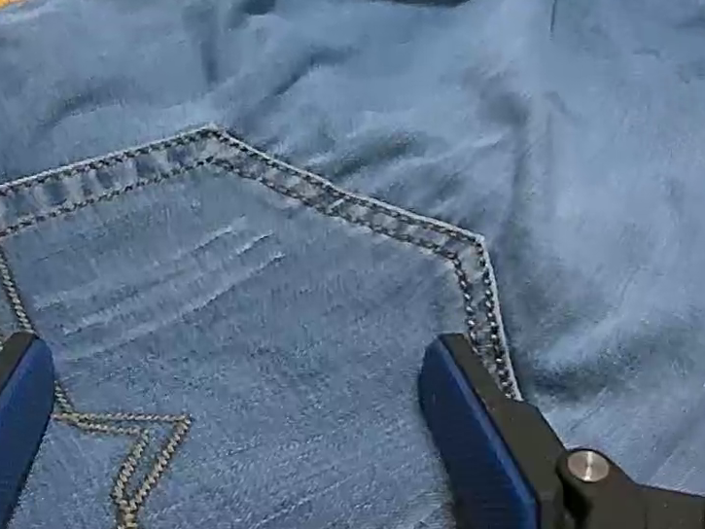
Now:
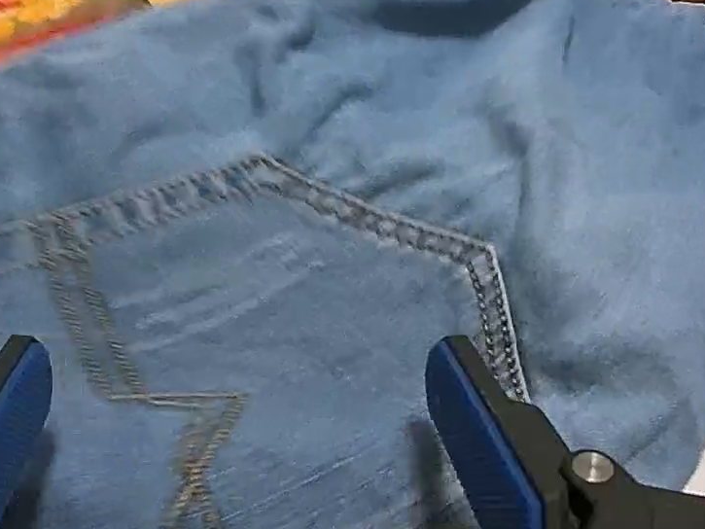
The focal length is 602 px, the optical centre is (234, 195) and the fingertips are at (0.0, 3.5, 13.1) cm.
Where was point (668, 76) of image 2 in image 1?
[663, 46]
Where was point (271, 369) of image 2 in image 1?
[221, 385]
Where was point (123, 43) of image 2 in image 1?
[64, 3]
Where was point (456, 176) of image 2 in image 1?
[440, 150]
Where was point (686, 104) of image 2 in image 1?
[683, 75]
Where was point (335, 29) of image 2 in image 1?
out of view
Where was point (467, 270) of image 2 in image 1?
[452, 265]
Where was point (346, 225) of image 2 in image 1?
[311, 209]
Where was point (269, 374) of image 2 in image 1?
[219, 393]
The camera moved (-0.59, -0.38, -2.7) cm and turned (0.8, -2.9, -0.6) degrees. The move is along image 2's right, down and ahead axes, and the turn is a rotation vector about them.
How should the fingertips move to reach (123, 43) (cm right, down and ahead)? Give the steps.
Same point in image 1: (64, 3)
Lens distortion: too large to triangulate
Estimated depth ≈ 20.9 cm
Right of the camera ≈ -4.0 cm
Down from the camera ≈ -5.5 cm
Offset = (right, down, depth) - fingertips = (-4.0, -5.5, 20.9) - (0.0, 3.5, 13.1) = (-4.0, -9.0, 7.8) cm
If I closed now, would that point be between the fingertips? no
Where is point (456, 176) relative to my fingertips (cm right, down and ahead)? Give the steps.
Same point in image 1: (440, 150)
Lens distortion: too large to triangulate
Estimated depth ≈ 17.6 cm
Right of the camera ≈ 6.8 cm
Down from the camera ≈ -0.6 cm
Offset = (right, down, depth) - fingertips = (6.8, -0.6, 17.6) - (0.0, 3.5, 13.1) = (6.8, -4.1, 4.5) cm
If I closed now, would that point be between the fingertips? no
